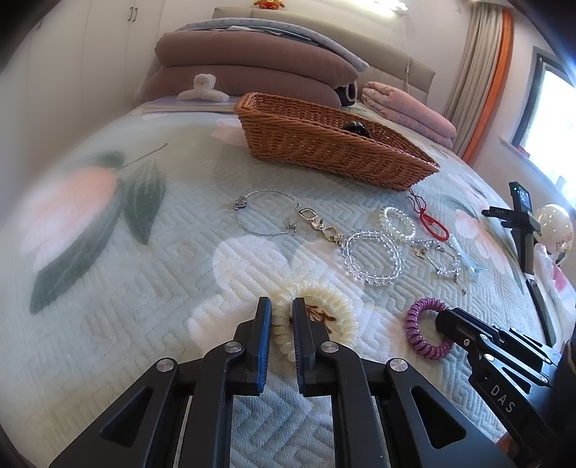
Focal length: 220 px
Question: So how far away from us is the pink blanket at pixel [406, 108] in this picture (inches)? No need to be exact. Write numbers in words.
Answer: Thirty-nine inches.

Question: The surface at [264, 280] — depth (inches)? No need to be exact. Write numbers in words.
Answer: Six inches.

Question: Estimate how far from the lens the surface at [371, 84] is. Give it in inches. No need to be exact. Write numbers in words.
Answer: Forty-six inches.

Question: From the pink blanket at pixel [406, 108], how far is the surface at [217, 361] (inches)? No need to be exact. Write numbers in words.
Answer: Fifty-eight inches.

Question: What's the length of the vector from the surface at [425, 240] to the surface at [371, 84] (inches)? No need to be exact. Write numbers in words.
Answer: Sixty-one inches.

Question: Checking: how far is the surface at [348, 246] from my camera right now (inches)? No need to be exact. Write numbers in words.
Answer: Seven inches.

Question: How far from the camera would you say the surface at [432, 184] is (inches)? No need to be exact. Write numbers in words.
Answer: Fifteen inches.

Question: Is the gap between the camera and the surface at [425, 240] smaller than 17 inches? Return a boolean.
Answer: True

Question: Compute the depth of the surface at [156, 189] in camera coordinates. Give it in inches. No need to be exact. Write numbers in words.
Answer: Seven inches.

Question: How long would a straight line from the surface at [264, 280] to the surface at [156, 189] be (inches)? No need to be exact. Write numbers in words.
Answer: Six inches.

